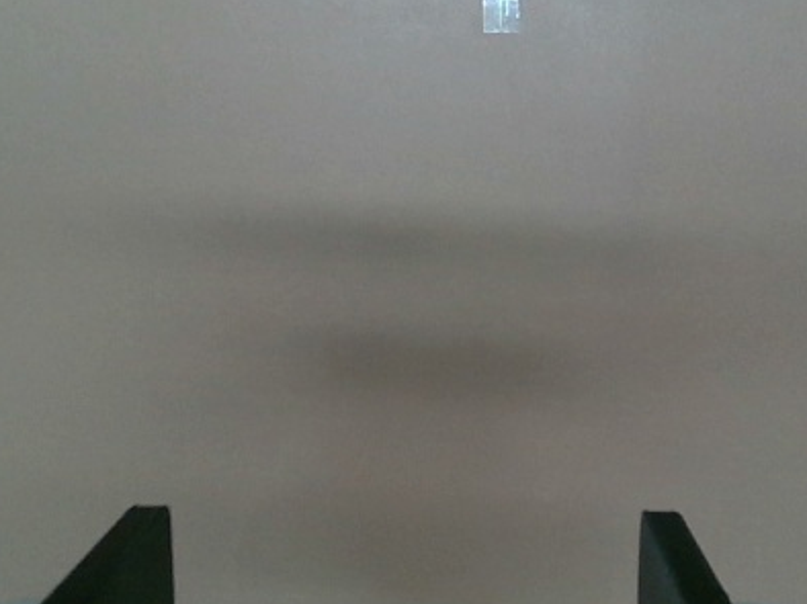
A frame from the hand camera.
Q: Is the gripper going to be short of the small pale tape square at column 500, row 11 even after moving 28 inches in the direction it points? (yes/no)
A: No.
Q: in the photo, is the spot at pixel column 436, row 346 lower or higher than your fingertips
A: Higher.
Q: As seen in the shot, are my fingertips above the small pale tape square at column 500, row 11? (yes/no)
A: No.
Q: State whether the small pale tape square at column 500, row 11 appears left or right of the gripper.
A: right
